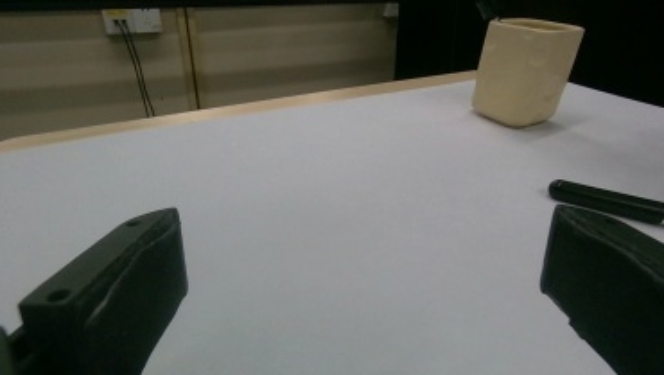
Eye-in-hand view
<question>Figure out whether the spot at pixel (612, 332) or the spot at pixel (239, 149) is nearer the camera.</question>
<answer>the spot at pixel (612, 332)</answer>
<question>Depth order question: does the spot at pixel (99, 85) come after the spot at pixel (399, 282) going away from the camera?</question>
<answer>yes</answer>
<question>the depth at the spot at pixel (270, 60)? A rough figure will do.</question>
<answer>161 centimetres</answer>
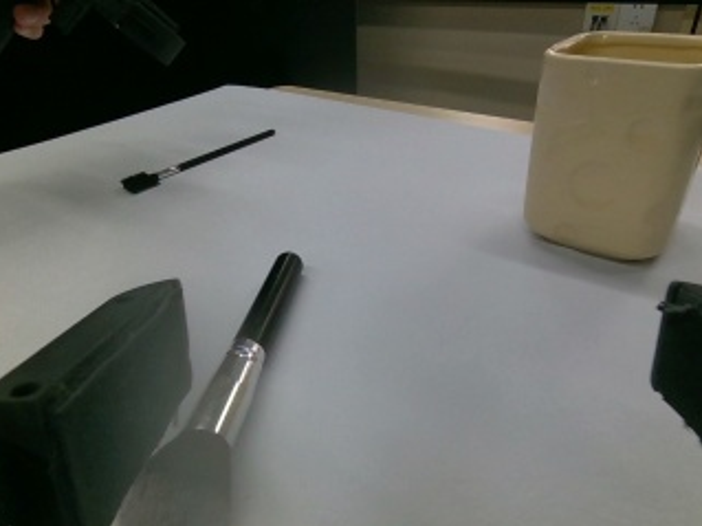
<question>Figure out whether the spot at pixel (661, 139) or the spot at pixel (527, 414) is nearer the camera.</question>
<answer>the spot at pixel (527, 414)</answer>
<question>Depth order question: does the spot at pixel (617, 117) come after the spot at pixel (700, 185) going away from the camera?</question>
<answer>no</answer>
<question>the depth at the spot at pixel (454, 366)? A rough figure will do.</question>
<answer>21 centimetres</answer>
